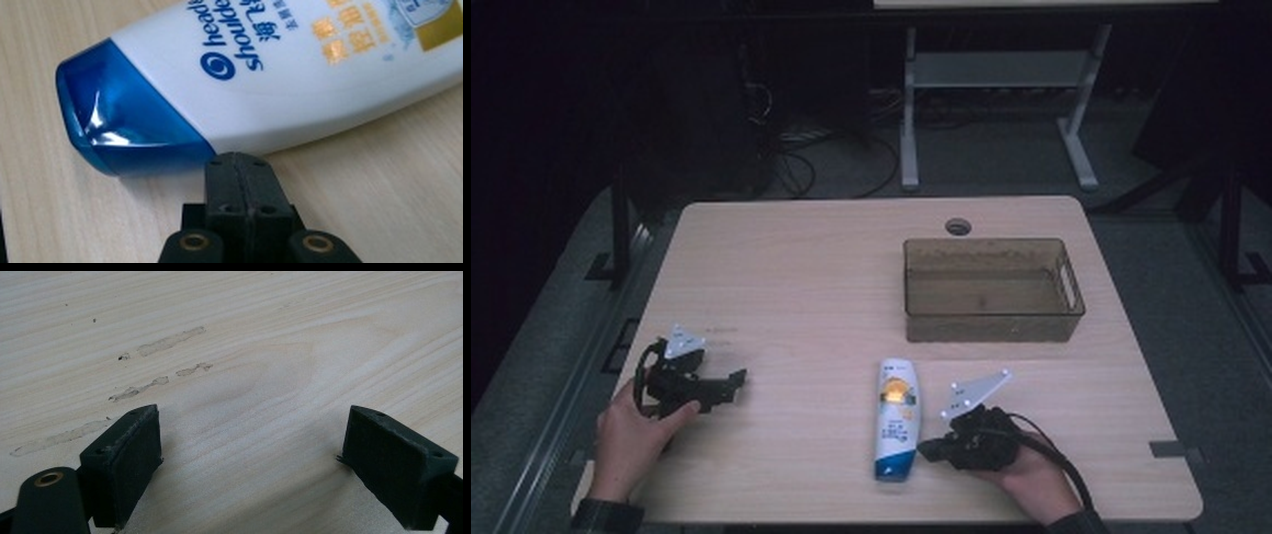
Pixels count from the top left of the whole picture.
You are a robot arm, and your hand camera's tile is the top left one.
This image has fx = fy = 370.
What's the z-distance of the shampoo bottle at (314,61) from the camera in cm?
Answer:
11.0
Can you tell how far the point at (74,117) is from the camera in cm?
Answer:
10.8
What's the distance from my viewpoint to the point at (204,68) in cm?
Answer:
10.7
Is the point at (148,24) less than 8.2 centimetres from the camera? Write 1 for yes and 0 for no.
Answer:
0
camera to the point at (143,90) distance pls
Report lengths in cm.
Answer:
10.6
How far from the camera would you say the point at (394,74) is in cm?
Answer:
11.3
